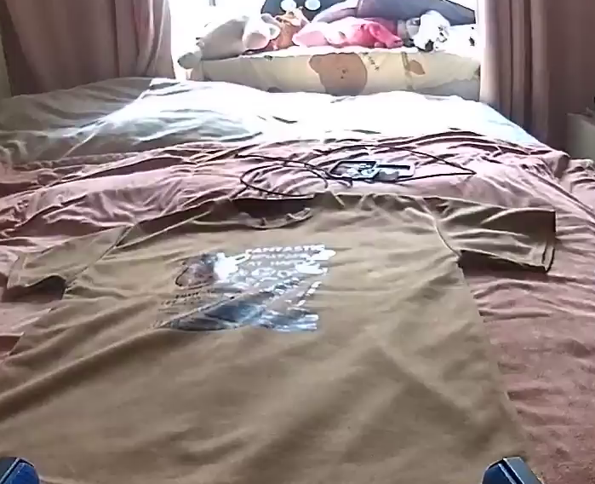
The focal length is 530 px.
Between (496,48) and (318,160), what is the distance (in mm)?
1079

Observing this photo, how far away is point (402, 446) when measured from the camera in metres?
0.35

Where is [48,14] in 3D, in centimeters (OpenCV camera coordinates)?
(-87.3, -84.8, 166.2)

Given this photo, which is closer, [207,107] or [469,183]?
[469,183]

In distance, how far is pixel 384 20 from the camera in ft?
6.72

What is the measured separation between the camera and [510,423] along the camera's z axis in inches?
14.67

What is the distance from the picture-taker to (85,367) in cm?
44.8

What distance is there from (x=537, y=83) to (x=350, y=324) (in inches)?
64.99

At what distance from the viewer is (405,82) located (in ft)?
6.41

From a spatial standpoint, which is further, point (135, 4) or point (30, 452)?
point (135, 4)

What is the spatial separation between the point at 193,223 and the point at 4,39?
1492 mm

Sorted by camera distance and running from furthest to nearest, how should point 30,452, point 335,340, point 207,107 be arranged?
point 207,107 → point 335,340 → point 30,452

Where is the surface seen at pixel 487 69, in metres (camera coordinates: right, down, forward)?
(0.692, -0.640, 1.806)

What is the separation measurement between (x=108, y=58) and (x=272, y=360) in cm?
162.8

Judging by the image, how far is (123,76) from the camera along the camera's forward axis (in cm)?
177.8

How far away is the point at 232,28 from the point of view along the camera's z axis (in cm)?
187.3

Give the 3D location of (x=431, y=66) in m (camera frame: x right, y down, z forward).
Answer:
(0.511, -0.677, 1.933)

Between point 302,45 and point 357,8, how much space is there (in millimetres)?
300

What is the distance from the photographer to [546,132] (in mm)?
1825

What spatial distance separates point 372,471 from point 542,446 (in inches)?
5.31

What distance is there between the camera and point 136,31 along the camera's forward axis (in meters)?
1.71

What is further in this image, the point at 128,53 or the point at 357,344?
the point at 128,53

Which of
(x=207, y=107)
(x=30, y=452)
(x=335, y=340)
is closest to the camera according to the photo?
(x=30, y=452)
